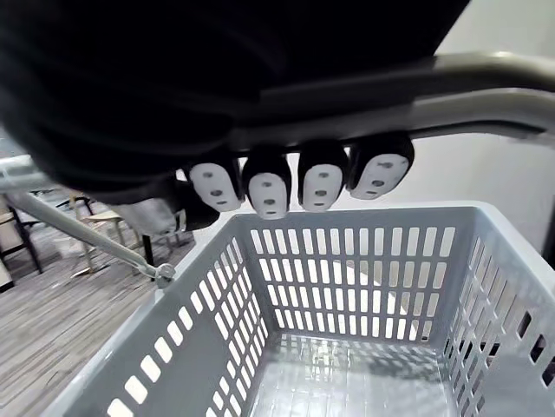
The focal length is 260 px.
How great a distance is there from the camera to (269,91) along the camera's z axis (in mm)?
61

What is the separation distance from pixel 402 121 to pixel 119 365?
7.35 inches

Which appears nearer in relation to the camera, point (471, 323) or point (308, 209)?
point (308, 209)

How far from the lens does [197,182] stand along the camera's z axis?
0.266ft

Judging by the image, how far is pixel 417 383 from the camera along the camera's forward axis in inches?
11.44

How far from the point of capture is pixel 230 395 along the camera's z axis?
0.861ft

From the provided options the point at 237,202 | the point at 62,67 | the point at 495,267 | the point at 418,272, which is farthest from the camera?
the point at 418,272

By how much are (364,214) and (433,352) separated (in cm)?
19.9

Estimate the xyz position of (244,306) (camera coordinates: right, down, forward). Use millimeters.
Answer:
(-31, 102, 304)

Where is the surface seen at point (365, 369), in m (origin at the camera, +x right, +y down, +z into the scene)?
(0.114, 0.182, 0.316)

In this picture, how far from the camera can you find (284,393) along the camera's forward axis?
31.0cm

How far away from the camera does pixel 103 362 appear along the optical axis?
0.519ft

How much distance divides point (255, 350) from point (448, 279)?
0.759 feet

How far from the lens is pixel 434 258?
26.8 cm

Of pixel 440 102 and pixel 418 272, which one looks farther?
pixel 418 272

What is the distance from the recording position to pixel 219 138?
0.06 m

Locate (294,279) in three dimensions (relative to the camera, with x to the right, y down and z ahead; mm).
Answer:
(30, 78, 334)

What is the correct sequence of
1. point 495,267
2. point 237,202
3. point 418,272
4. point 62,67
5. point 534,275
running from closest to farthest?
point 62,67 → point 237,202 → point 534,275 → point 495,267 → point 418,272

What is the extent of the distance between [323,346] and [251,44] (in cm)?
37.0

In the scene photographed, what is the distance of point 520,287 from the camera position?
0.15 meters

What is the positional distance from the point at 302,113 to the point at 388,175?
33 mm

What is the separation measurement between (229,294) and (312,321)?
0.473ft

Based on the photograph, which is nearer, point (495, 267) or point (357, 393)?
point (495, 267)
